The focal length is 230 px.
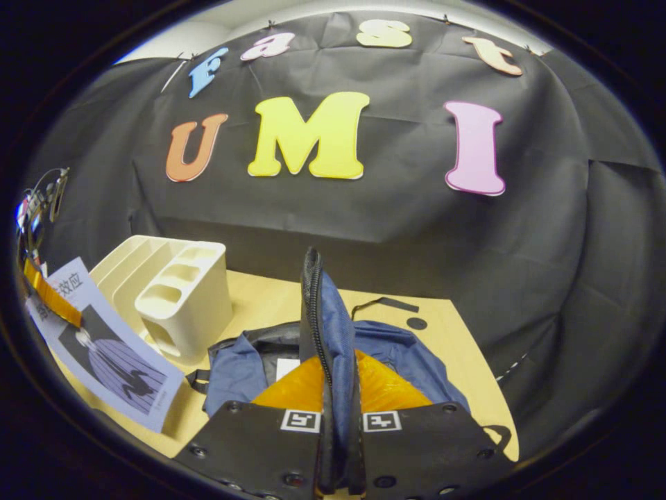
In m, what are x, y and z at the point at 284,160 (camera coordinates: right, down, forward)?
(-0.143, -0.293, 0.576)

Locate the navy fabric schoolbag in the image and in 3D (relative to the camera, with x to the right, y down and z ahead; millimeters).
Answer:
(399, 355), at (109, 200, 318)

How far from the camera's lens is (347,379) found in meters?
0.098

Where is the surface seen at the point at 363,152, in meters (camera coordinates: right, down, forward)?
(0.075, -0.289, 0.520)

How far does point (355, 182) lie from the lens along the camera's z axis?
21.47 inches

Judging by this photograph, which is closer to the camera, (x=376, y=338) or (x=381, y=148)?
(x=376, y=338)

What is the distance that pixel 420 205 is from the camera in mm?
508

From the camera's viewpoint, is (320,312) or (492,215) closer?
(320,312)

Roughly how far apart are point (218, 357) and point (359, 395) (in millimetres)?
340

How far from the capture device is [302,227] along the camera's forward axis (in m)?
0.608

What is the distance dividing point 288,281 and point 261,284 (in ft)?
0.279

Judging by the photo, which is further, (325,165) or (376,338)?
(325,165)

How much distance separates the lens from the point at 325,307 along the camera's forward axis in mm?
148

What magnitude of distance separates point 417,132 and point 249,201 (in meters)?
0.526

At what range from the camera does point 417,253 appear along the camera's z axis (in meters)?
0.559

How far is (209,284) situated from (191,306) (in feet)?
0.245

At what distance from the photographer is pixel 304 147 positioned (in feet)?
1.815

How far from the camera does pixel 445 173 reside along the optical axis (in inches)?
18.02
